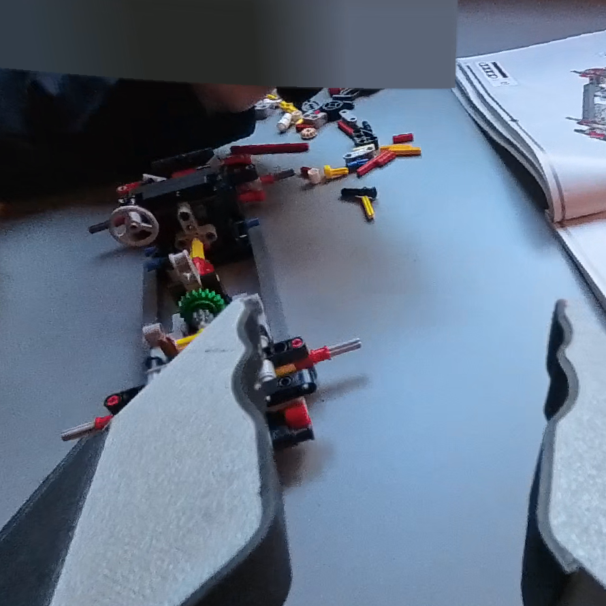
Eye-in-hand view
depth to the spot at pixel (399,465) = 217 millimeters
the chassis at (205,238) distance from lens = 338 millimeters
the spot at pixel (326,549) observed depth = 200 millimeters
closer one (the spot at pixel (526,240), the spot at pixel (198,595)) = The spot at pixel (198,595)
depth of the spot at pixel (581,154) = 309 millimeters
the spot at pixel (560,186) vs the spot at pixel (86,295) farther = The spot at pixel (86,295)
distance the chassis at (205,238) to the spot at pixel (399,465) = 183 millimeters
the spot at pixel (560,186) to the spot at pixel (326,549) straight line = 229 millimeters
